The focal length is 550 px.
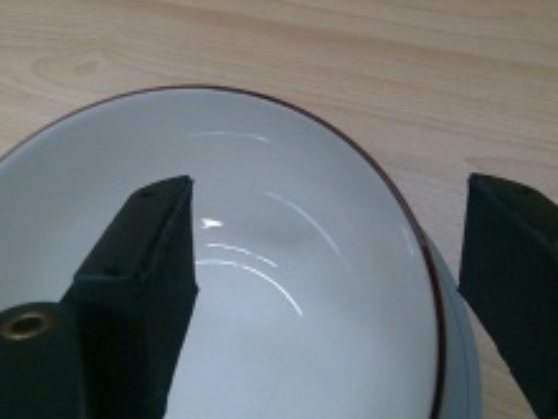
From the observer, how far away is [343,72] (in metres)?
0.22

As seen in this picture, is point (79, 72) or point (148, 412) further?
point (79, 72)

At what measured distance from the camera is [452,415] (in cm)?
16.6

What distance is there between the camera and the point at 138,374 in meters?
0.07

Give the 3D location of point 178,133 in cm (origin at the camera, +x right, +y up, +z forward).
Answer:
(-2.5, 1.9, 13.8)

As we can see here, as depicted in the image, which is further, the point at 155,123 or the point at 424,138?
the point at 424,138

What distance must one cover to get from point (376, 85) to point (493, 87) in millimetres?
45

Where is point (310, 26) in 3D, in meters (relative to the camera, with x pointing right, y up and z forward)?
(0.013, 0.076, 0.225)

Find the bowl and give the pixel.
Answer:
(254,189)

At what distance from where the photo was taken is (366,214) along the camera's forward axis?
129 mm

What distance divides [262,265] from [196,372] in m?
0.04

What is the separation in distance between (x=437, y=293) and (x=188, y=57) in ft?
0.54

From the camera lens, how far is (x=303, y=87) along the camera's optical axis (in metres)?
0.21

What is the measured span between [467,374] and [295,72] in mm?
126

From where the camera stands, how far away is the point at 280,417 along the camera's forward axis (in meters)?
0.17

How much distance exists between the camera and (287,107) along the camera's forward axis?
5.01 inches

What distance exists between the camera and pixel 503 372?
0.17m

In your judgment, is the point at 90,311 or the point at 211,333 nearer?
the point at 90,311
